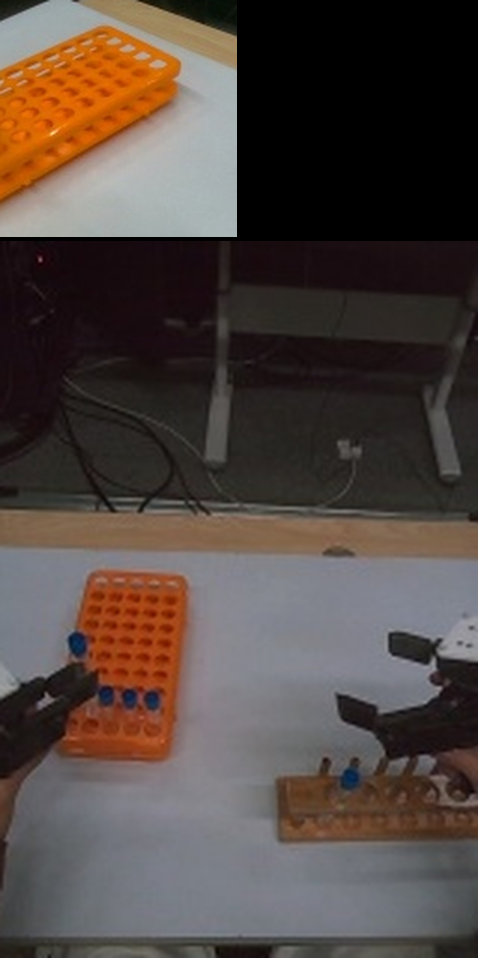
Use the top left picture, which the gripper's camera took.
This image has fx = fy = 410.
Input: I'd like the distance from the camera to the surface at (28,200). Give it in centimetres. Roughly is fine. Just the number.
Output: 34
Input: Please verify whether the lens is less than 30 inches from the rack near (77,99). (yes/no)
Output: Yes.
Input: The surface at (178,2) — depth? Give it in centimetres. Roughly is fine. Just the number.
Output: 171
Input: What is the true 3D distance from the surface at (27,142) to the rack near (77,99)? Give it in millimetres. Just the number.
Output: 66
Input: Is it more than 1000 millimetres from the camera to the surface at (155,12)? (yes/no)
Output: No.
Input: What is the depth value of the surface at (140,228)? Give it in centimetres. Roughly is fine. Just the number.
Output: 31
